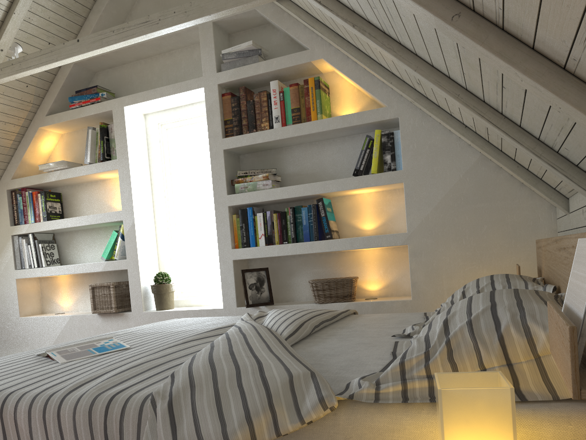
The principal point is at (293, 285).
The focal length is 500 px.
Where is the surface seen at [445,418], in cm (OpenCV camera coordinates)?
(19, 17, 63)

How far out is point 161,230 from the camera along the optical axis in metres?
3.43

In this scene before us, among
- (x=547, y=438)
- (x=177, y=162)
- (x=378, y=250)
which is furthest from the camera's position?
(x=177, y=162)

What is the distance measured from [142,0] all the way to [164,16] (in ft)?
3.77

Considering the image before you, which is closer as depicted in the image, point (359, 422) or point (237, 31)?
point (359, 422)

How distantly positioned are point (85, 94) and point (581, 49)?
3.31 m

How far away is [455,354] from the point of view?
0.88 m

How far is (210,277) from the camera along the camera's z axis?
11.5ft

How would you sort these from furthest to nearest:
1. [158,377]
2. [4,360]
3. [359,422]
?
[4,360]
[158,377]
[359,422]

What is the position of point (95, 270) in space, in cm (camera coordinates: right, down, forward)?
(-134, -10, 341)

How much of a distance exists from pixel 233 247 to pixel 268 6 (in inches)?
53.7

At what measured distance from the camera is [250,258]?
2.96 m

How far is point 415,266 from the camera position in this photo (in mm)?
2603

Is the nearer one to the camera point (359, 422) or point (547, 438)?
point (547, 438)

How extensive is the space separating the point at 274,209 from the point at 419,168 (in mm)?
938

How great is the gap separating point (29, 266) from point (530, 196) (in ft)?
10.9

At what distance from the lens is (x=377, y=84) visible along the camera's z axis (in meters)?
2.61

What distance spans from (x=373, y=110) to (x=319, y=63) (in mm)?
441

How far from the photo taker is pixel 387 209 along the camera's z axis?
9.31 ft

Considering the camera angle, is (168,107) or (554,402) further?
(168,107)

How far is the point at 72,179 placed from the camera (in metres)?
3.50

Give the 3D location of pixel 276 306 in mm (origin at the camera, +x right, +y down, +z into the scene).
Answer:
(-98, 123, 2920)

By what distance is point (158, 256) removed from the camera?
3454 mm
